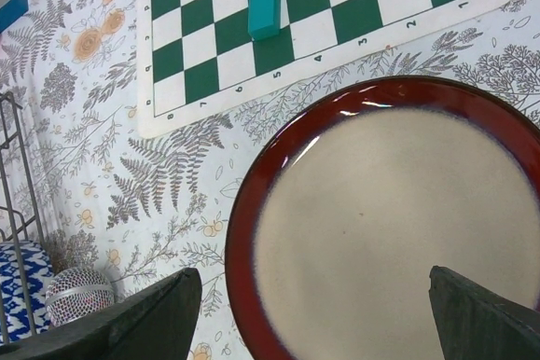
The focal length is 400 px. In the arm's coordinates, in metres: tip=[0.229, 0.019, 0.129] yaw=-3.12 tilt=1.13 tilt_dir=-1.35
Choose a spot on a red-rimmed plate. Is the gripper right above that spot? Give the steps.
Red-rimmed plate: pixel (403, 252)
Going straight down, the gripper lands at: (380, 291)
Error right in the image ≈ 0.014 m
Error up in the image ≈ 0.023 m
Image right, in the arm's axes = (cos(yaw), sin(yaw)) = (cos(-3.12), sin(-3.12)) = (-1.000, -0.022)
Image up, in the arm's axes = (-sin(yaw), cos(yaw)) = (0.022, -1.000)
Move = error right × image right + error up × image up = 0.014 × (-1.000, -0.022) + 0.023 × (0.022, -1.000) = (-0.013, -0.023) m
Goal = tip + move = (0.229, 0.019) + (-0.013, -0.023) = (0.216, -0.004) m
Length of the move = √((-0.013)² + (-0.023)²) = 0.026 m
Lined up (within 0.02 m)? 0.026 ≥ 0.02, so no
